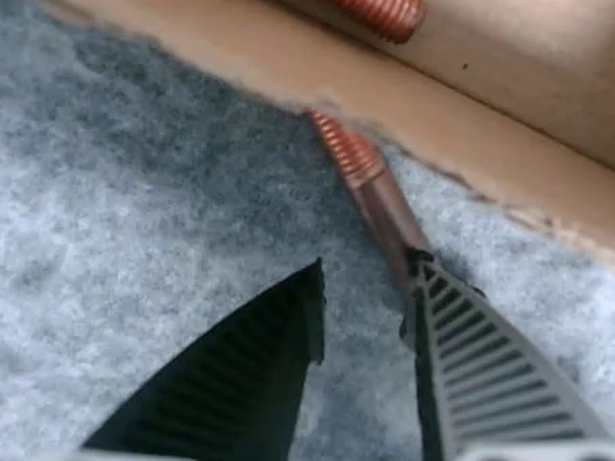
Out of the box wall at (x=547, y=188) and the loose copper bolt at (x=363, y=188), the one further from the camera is the loose copper bolt.
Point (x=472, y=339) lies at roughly 0.101m from the camera.
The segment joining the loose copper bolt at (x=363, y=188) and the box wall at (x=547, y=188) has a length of 0.043m.
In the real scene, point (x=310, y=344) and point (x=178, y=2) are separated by 0.073m, point to point.
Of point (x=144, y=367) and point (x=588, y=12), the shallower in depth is point (x=588, y=12).
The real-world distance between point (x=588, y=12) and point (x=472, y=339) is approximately 0.063m.
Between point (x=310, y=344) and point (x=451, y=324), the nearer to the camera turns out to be point (x=451, y=324).
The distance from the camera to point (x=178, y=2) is 0.082m.
